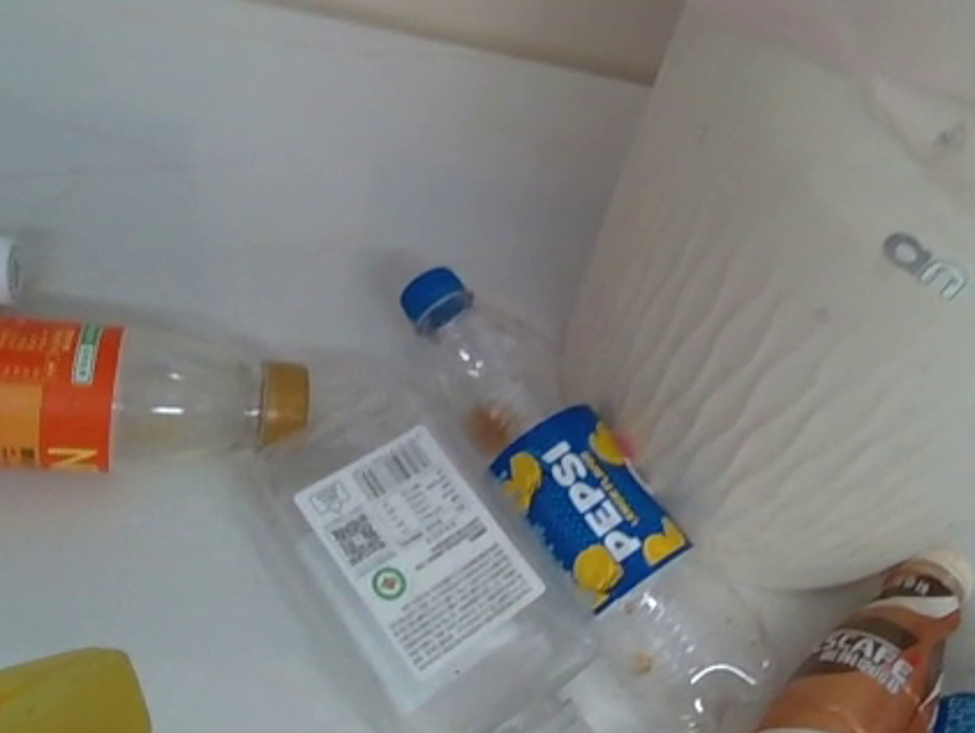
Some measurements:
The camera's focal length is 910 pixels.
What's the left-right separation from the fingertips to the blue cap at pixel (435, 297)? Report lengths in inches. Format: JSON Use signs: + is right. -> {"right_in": -2.8}
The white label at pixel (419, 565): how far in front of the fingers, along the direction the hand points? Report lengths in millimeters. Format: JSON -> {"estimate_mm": 203}
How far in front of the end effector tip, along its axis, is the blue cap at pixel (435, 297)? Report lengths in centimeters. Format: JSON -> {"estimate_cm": 31.3}
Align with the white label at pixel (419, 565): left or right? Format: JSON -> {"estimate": "left"}
